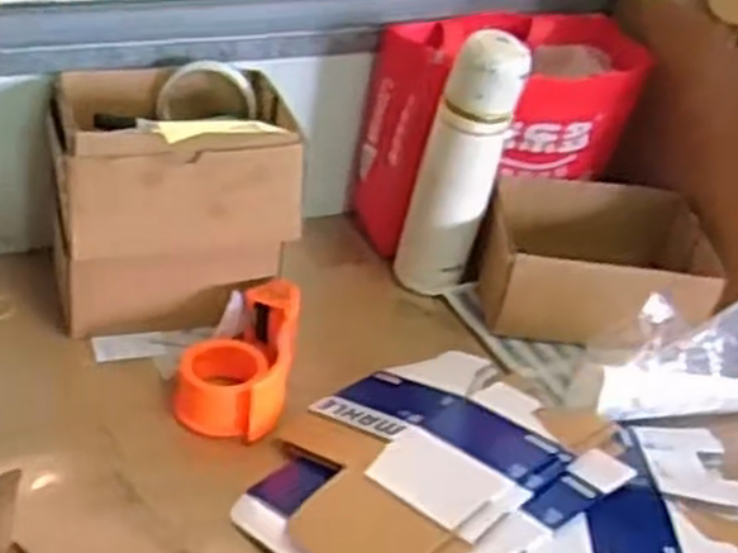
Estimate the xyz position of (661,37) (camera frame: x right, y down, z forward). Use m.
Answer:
(0.277, -0.228, 1.048)

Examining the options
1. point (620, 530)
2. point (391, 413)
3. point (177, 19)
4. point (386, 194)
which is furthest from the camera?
point (386, 194)

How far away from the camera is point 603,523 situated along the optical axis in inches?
28.48

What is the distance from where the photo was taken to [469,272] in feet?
3.26

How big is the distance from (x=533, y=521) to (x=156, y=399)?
1.022ft

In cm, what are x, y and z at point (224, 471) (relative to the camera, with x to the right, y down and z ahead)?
(-11.2, 15.0, 75.6)

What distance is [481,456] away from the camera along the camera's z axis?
2.497ft

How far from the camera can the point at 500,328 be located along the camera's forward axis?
0.93 metres

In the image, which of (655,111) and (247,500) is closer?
(247,500)

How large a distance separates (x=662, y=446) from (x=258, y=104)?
43.7 cm

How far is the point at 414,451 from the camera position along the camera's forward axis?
75.0 centimetres

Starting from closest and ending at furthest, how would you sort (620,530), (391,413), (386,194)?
(620,530)
(391,413)
(386,194)

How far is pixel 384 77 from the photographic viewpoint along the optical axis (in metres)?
0.97

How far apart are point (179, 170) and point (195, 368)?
0.16 m

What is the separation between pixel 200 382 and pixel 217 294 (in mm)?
111

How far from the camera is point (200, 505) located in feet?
2.40

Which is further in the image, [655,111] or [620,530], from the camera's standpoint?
[655,111]

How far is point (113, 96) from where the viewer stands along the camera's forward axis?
85.3 cm

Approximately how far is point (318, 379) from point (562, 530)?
1.096ft

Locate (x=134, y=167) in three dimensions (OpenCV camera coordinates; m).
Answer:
(-0.183, -0.082, 0.771)

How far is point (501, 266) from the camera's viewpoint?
910 mm

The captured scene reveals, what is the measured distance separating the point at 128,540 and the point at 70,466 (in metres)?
0.08

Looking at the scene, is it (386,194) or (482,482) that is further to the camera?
(386,194)
